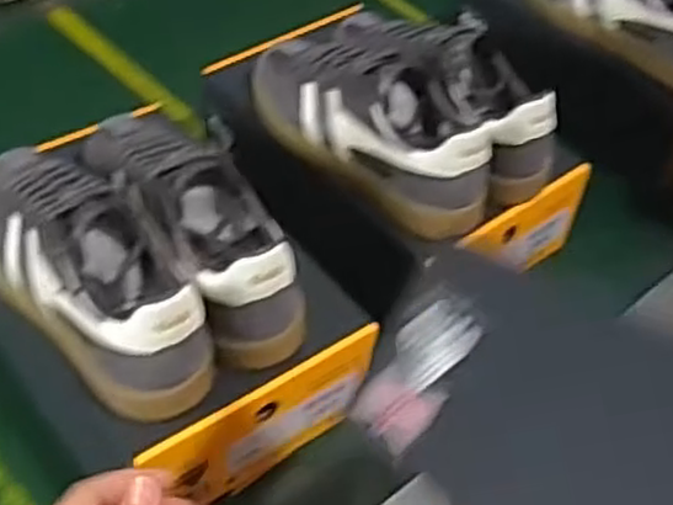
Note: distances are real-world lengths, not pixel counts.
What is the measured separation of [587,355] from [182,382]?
0.259m

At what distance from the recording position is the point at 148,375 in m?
0.572

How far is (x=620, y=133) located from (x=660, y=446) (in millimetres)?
497

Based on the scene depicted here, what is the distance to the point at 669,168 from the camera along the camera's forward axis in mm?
935

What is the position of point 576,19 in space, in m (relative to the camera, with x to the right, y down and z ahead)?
(0.252, -0.245, 0.940)

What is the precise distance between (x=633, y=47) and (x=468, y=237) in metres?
0.323

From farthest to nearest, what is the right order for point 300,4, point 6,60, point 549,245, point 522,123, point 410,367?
point 300,4 > point 6,60 > point 549,245 > point 522,123 > point 410,367

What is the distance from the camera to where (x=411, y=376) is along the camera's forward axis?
392 mm

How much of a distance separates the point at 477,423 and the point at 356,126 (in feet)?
0.853

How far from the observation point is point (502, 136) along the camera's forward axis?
691mm

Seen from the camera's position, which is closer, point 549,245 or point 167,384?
point 167,384

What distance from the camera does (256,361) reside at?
610 millimetres

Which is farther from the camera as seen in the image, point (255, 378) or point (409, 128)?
point (409, 128)

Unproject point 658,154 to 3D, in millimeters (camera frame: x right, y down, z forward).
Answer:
(337, -102, 935)

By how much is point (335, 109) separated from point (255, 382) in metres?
0.249

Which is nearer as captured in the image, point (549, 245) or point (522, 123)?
point (522, 123)

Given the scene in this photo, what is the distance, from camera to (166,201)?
0.603m

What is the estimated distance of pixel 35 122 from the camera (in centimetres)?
94.7

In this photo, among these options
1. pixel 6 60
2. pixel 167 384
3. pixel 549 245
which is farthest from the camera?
pixel 6 60

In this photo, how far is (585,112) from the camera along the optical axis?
0.976 m

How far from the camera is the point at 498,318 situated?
1.980 ft

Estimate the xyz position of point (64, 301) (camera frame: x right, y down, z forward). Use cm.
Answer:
(-17.2, 3.1, 56.7)

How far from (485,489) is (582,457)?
2.87 inches
